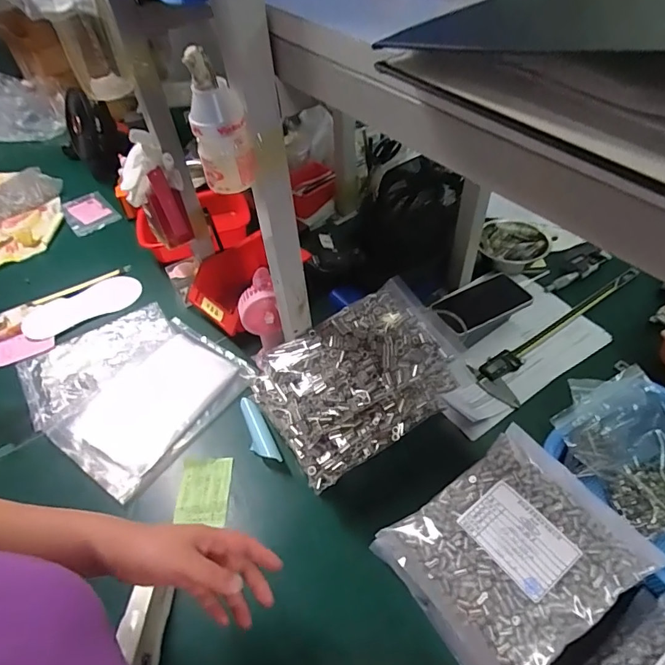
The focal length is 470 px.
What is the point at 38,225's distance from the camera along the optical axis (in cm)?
120.0

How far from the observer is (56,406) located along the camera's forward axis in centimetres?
73.3

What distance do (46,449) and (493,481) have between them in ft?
2.009

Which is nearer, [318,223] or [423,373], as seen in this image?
[423,373]

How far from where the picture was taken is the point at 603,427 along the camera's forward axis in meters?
0.569

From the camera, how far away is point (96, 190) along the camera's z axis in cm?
127.0

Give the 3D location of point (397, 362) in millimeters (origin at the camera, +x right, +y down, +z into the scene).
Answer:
(78, 37, 556)

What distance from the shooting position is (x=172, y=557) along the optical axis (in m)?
0.390

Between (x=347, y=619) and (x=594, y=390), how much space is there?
408mm

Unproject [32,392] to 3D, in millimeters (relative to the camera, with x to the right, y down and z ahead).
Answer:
(-497, 101, 768)

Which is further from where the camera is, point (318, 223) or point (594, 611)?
point (318, 223)

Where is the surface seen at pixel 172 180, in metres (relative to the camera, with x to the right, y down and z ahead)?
(-0.248, -0.236, 0.735)

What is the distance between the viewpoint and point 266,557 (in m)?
0.439

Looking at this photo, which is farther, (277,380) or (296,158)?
(296,158)

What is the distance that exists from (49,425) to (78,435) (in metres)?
0.083

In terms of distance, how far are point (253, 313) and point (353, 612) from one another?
40.3 cm

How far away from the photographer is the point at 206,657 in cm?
48.8

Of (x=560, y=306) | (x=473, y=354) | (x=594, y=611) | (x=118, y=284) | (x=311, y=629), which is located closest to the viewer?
(x=594, y=611)

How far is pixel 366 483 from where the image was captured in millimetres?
622

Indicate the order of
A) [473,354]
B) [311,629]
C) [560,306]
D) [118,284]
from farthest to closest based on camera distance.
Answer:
[118,284]
[560,306]
[473,354]
[311,629]

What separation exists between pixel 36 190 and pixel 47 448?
3.025 feet

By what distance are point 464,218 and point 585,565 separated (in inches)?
18.96

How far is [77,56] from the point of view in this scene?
63.2 centimetres
